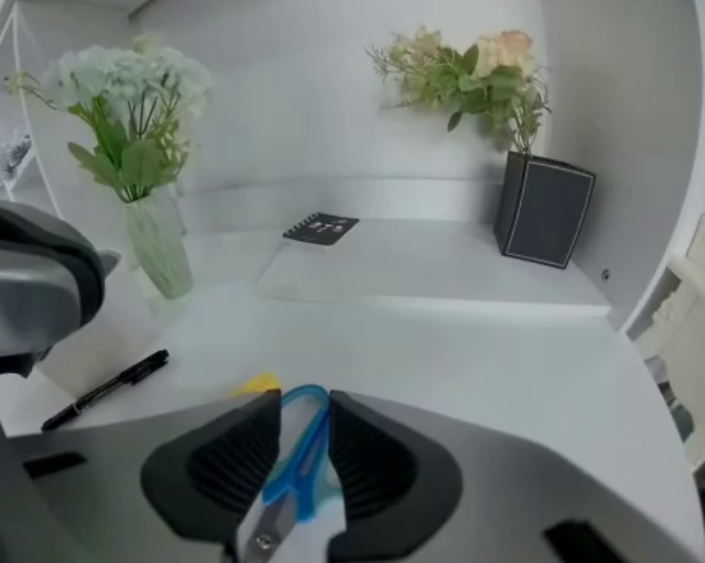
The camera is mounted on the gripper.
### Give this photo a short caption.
Gripper at a white desk with flowers

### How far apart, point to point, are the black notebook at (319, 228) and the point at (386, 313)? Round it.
0.18 meters

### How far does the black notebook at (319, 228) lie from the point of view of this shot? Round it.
0.33 meters

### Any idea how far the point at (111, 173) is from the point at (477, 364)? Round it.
0.36 meters

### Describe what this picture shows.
A gripper holds blue-handled scissors above a white desk with a black pen, a small black notebook, and two arrangements of flowers, one in a clear vase and one in a black box-shaped container.

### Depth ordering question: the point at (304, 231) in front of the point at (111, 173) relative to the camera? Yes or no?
No

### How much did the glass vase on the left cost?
Can't tell from the photo.

